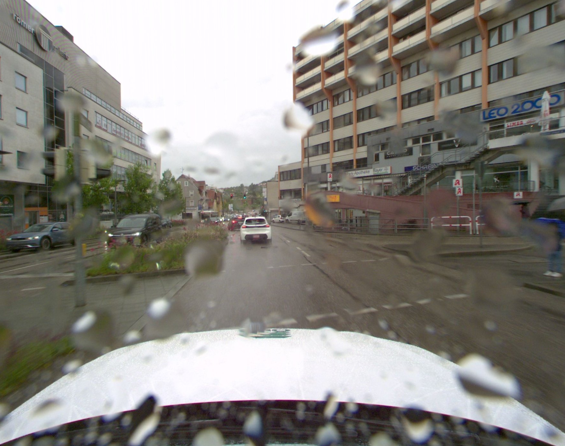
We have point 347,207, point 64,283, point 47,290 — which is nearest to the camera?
point 47,290

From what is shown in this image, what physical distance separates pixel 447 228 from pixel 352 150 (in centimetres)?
2945

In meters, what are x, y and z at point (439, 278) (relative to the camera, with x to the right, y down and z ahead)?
(3.67, 1.27, 7.68)

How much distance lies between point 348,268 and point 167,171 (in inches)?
2609

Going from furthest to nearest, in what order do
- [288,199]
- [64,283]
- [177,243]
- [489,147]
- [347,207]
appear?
[288,199] > [347,207] > [489,147] > [177,243] > [64,283]

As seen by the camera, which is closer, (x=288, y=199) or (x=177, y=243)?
(x=177, y=243)

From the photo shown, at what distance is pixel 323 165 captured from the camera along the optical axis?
56.2m

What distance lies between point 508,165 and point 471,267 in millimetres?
24307

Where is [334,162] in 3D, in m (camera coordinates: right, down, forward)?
(8.36, -9.85, 51.74)

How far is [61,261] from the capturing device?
39.2ft

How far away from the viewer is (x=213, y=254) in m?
12.3

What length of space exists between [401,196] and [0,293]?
2676cm

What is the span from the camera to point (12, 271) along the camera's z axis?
9.86 metres

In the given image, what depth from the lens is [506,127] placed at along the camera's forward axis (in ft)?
91.4

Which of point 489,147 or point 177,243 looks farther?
point 489,147

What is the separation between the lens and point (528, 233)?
8.07 meters

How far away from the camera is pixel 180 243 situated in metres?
11.2

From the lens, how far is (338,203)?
96.9 feet

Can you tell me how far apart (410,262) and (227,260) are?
600cm

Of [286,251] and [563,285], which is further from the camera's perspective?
[286,251]

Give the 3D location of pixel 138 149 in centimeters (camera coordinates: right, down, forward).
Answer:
(-2851, -1430, 5909)

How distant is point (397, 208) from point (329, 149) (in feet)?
113

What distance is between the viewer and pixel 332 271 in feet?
27.9
